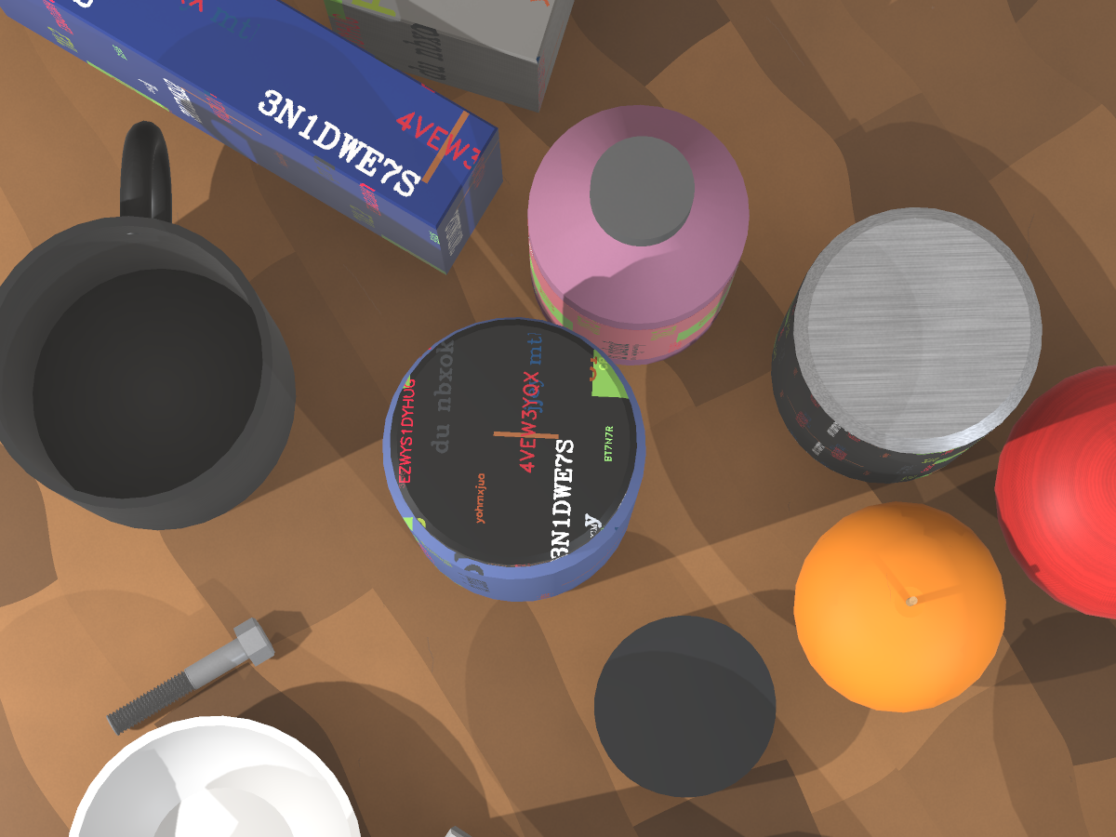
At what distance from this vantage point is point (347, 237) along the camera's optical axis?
3.560ft

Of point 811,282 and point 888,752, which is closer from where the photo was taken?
point 811,282

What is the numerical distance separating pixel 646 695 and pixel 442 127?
195 millimetres

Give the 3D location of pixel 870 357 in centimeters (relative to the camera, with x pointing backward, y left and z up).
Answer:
(-97.0, -9.2, 1.8)

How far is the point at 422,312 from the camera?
3.551ft

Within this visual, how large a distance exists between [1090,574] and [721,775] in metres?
0.134

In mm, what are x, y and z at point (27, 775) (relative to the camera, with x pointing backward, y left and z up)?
(-1066, 173, -116)

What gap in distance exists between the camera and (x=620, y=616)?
1.072 meters

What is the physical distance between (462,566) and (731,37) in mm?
243

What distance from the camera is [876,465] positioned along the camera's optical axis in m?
1.018

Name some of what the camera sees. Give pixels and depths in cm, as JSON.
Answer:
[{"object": "bottle", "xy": [636, 232], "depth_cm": 93.7}, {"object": "mug", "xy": [141, 363], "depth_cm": 107.6}]

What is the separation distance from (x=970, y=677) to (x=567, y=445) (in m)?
0.178

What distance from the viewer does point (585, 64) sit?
1091mm

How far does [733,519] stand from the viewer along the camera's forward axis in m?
1.075

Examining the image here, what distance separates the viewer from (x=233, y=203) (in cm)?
108.6

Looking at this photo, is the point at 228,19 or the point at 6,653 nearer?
the point at 228,19

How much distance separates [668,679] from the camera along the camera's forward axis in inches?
41.24
